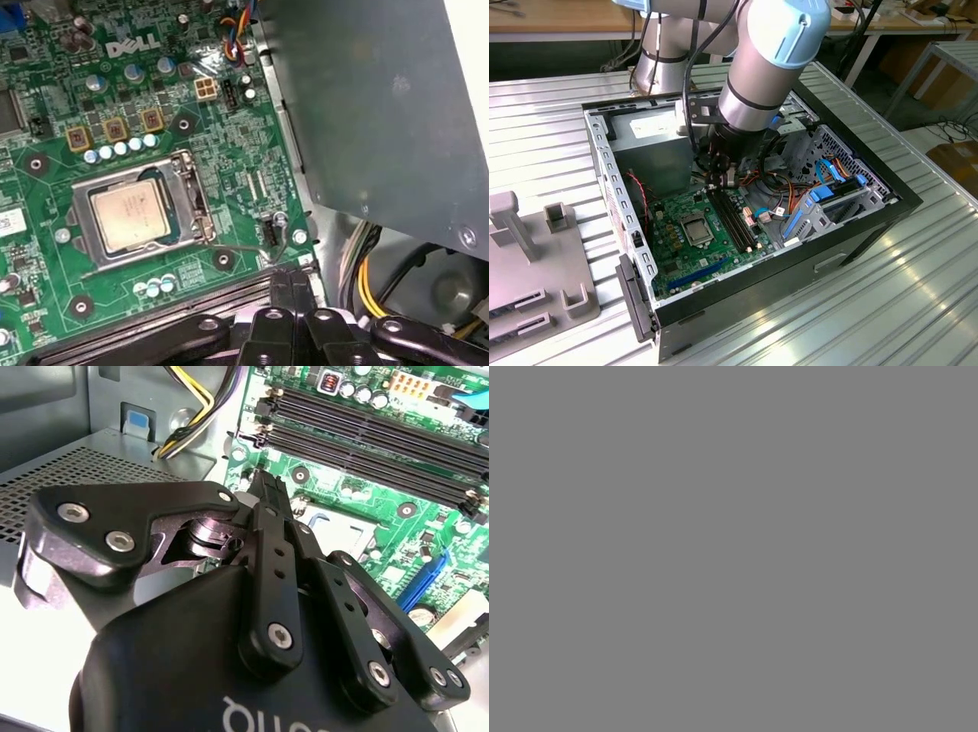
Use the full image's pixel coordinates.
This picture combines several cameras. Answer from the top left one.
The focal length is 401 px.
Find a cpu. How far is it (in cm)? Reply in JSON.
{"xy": [133, 215], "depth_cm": 20.1}
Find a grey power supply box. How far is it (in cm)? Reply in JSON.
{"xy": [404, 85], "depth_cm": 10.7}
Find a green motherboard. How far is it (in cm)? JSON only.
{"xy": [42, 63], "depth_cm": 19.8}
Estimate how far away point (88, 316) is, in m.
0.20
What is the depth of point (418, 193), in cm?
11.6
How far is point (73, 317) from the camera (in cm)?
20.1
